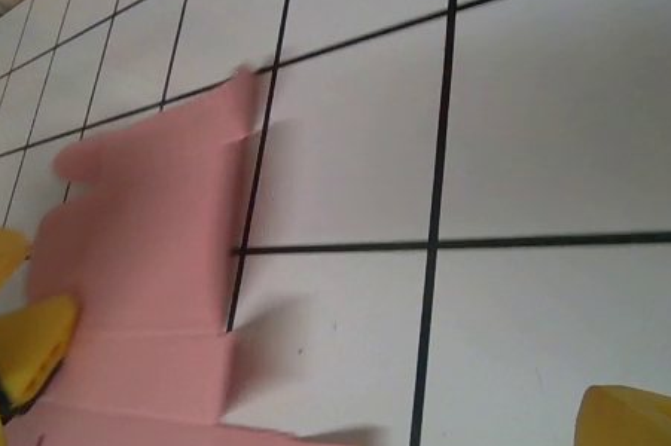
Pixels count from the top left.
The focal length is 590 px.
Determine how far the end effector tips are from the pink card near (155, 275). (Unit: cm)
23 cm
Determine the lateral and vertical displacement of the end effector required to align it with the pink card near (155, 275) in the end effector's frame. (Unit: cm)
left 7 cm, down 10 cm
